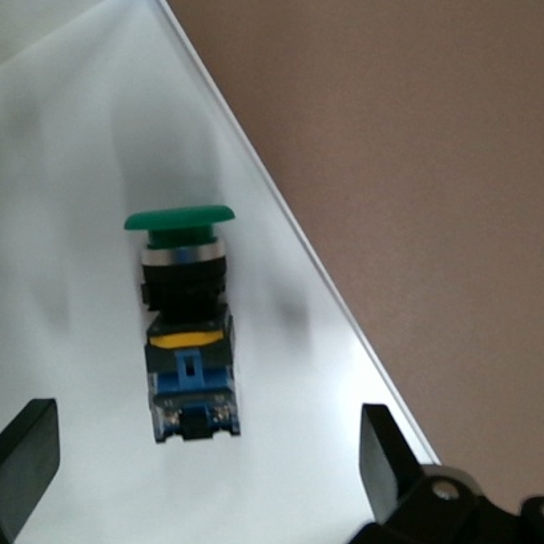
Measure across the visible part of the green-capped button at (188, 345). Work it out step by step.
Real size ~ 7.8 cm
Edges: (178, 209), (195, 439)
Apparent size = sqrt((195 - 178)**2 + (439 - 209)**2) = 231 px
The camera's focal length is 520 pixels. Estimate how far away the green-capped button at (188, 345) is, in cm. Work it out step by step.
Distance = focal length * real size / apparent size = 520 * 7.8 / 231 = 17.6 cm
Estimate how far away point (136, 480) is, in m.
0.211
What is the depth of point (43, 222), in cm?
20.2
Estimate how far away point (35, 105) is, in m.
0.198
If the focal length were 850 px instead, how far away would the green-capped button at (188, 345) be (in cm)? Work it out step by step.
Distance = focal length * real size / apparent size = 850 * 7.8 / 231 = 28.7 cm
